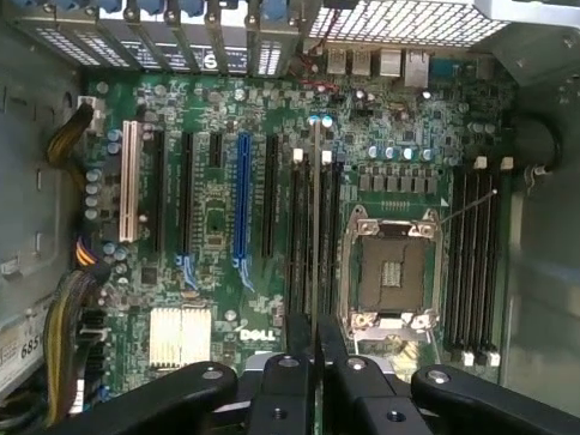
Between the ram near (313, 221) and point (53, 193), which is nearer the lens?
point (53, 193)
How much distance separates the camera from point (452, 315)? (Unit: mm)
375
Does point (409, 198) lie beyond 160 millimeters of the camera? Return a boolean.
true
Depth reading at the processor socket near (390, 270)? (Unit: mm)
368
